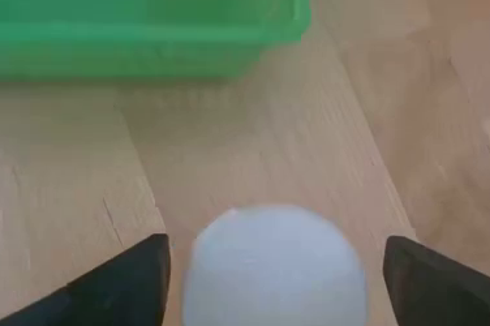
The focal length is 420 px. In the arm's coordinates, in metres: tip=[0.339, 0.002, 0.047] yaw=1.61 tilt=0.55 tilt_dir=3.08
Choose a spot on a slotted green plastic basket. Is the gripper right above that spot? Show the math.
Slotted green plastic basket: at (48, 34)
Spot straight below the gripper: (276, 263)
Offset right in the image: about -0.062 m
Offset up in the image: about 0.059 m
Image right, in the arm's axes = (cos(yaw), sin(yaw)) = (cos(1.61), sin(1.61)) = (-0.039, 0.999)
Image up, in the arm's axes = (-sin(yaw), cos(yaw)) = (-0.999, -0.039)
Move = offset right * image right + offset up * image up = -0.062 * (-0.039, 0.999) + 0.059 * (-0.999, -0.039) = (-0.057, -0.064) m
Target = tip + move = (0.339, 0.002) + (-0.057, -0.064) = (0.282, -0.062) m
Distance to move = sqrt((-0.057)^2 + (-0.064)^2) = 0.086 m
Lined up (within 0.02 m)? 0.086 >= 0.02, so no
